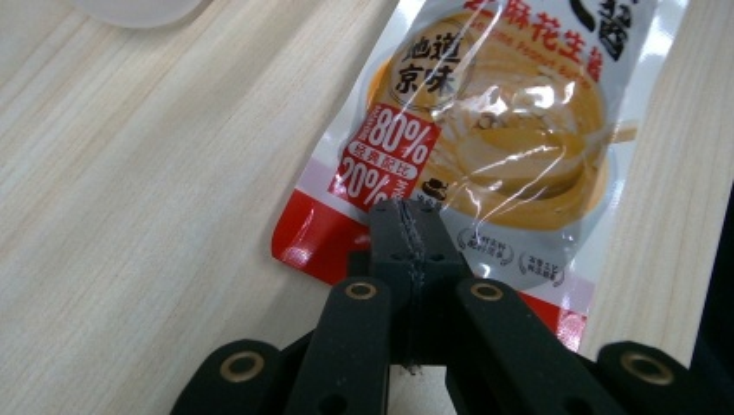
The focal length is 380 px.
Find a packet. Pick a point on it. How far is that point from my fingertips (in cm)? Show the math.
Where the fingertips would meet: at (399, 232), depth ≈ 11.4 cm
Packet: at (482, 127), depth ≈ 11.1 cm
Ahead = object depth - fingertip depth = 11.1 - 11.4 = -0.3 cm
Right of the fingertips ≈ 2.4 cm
Down from the fingertips ≈ -3.1 cm
Straight-line distance = sqrt(ahead^2 + right^2 + down^2) = sqrt((-0.3)^2 + 2.4^2 + (-3.1)^2) = 3.9 cm
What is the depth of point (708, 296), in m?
0.130
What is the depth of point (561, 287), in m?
0.114
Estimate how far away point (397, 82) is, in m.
0.113
